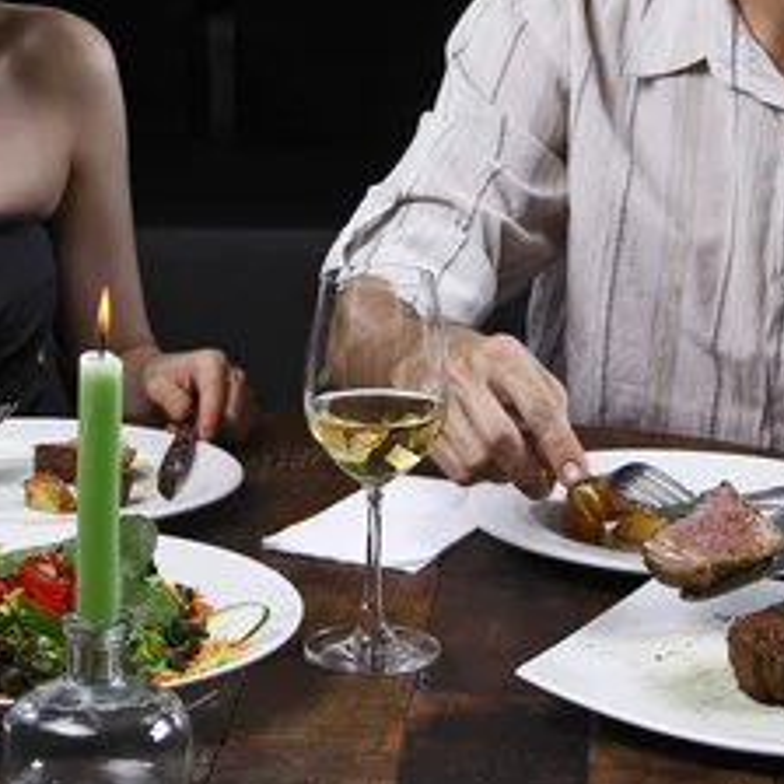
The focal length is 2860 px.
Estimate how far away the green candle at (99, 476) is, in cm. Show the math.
Endpoints: (101, 288), (101, 626)
True span ≈ 15.0 cm
Span in the image = 626 − 288 = 338 px
Depth = focal length × true span ÷ span in the image = 2860 × 15.0 ÷ 338 = 126.9 cm
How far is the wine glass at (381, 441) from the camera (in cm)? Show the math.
Endpoints: (373, 270), (373, 676)
True span ≈ 22.0 cm
Span in the image = 676 − 270 = 406 px
Depth = focal length × true span ÷ span in the image = 2860 × 22.0 ÷ 406 = 155.0 cm
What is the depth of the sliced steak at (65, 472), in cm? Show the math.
Endpoints: (33, 449), (137, 478)
True span ≈ 7.3 cm
Span in the image = √((137 − 33)² + (478 − 449)²) = 108 px
Depth = focal length × true span ÷ span in the image = 2860 × 7.3 ÷ 108 = 193.3 cm
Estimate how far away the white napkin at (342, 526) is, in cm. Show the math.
Endpoints: (276, 553), (473, 490)
True span ≈ 13.4 cm
Span in the image = √((473 − 276)² + (553 − 490)²) = 207 px
Depth = focal length × true span ÷ span in the image = 2860 × 13.4 ÷ 207 = 185.1 cm
